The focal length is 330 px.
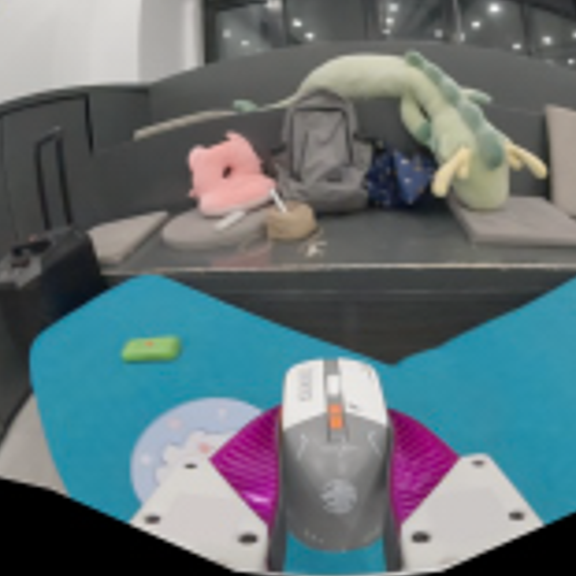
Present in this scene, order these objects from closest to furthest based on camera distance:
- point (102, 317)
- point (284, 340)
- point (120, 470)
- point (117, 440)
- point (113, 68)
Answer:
1. point (120, 470)
2. point (117, 440)
3. point (284, 340)
4. point (102, 317)
5. point (113, 68)

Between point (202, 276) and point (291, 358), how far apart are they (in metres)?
0.443

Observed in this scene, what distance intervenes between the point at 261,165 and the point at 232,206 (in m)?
0.262

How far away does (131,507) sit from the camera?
27.6 centimetres

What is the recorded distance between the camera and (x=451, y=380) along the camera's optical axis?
1.273ft

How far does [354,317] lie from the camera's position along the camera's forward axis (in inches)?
31.22

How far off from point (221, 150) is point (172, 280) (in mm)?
568

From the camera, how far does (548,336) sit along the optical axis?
0.408m

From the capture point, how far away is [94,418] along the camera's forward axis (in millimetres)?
405

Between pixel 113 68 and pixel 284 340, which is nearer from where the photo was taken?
pixel 284 340

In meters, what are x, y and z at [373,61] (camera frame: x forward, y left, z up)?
(0.989, -0.289, 0.869)

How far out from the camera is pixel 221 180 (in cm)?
117.3

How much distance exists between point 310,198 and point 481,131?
0.579 metres

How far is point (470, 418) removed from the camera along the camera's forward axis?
32.6 cm

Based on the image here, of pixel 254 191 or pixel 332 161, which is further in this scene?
pixel 254 191

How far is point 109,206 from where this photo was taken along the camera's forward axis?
1.457 m

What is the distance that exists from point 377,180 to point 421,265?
459mm

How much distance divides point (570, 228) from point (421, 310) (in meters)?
0.601

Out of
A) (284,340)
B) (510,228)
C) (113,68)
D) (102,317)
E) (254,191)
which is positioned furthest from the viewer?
(113,68)

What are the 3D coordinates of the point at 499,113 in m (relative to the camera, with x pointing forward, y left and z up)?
(0.912, -0.778, 0.682)

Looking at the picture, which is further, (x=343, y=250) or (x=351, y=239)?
(x=351, y=239)

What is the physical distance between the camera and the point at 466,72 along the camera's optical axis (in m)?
1.249

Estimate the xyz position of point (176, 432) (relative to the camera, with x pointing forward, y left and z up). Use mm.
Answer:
(377, 152, -186)
